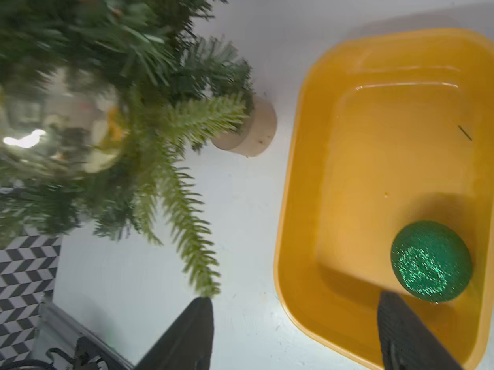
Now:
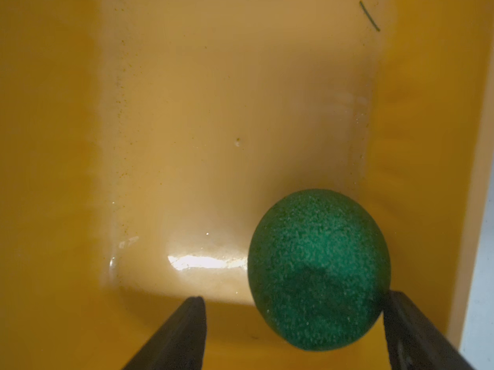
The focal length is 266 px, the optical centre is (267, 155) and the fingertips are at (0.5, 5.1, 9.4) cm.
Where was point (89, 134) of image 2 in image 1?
[317, 186]
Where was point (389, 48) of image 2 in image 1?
[475, 149]
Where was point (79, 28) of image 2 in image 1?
[320, 143]
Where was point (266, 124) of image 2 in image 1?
[402, 187]
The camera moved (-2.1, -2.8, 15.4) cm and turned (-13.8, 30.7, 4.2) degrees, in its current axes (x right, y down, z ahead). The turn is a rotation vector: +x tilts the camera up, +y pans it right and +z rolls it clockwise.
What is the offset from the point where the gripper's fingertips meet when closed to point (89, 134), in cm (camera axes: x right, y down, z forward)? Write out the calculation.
Same point in image 1: (317, 186)
Lens distortion: small
Corrected for the turn = (317, 186) rotated by (13.8, -30.7, -4.2) degrees = (169, 122)
Shift in x = 169 - 89 = 80 px
Pixels from centre = 169 - 267 = -98 px
Depth = (focal length * move right - pixels from centre * move ahead) / shift = (266 * (-2.1) - (-98) * 15.4) / 80 = (-558.6 - (-1509.2)) / 80 = 950.6 / 80 = 11.9 cm
Right of the camera = (x - centre x) * depth / focal length = (89 - 267) * 11.9 / 266 = -8.0 cm
Down from the camera = (y - centre y) * depth / focal length = (134 - 155) * 11.9 / 266 = -0.9 cm
From the fingertips = (right, down, depth) - fingertips = (-8.0, -0.9, 11.9) - (0.5, 5.1, 9.4) = (-8.5, -6.0, 2.5) cm
If I closed now, would that point be between the fingertips? no
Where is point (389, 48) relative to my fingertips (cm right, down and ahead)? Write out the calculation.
Same point in image 1: (475, 149)
Lens distortion: small
Corrected for the turn = (475, 149) rotated by (13.8, -30.7, -4.2) degrees = (301, 82)
Shift in x = 301 - 389 = -88 px
Pixels from centre = 301 - 267 = 34 px
Depth = (focal length * move right - pixels from centre * move ahead) / shift = (266 * (-2.1) - 34 * 15.4) / (-88) = (-558.6 - 523.6) / (-88) = -1082.2 / (-88) = 12.3 cm
Right of the camera ≈ 5.6 cm
Down from the camera ≈ -4.6 cm
From the fingertips = (right, down, depth) - fingertips = (5.6, -4.6, 12.3) - (0.5, 5.1, 9.4) = (5.1, -9.7, 2.9) cm
If I closed now, would that point be between the fingertips? no
